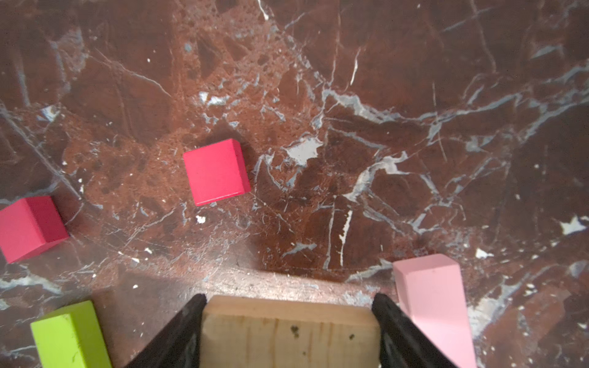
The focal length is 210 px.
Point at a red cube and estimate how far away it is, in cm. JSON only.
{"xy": [215, 165], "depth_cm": 11.7}
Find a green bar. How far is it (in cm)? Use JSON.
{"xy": [66, 332], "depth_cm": 13.0}
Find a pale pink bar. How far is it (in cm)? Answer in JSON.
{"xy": [428, 277], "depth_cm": 11.2}
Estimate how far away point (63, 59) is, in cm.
13.8
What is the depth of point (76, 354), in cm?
13.1
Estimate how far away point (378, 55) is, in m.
0.121
